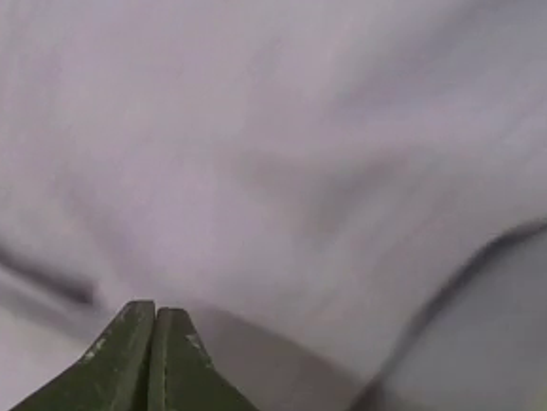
> Let me know the depth of the point at (487, 245).
Close to 16.4cm.
> Camera-to-point at (235, 154) range?
Close to 18.7cm.
> Guess how far the point at (485, 86) is from the lens.
Close to 16.3cm.
> Judging by depth only, is the point at (438, 387) nearer to the viewer than the point at (23, 201)?
Yes
> Please report the distance between the lens and the point at (248, 230).
Looks like 18.6cm.
> What is the Euclidean distance between the point at (438, 190) and the point at (248, 230)?
Somewhere around 4.7cm.
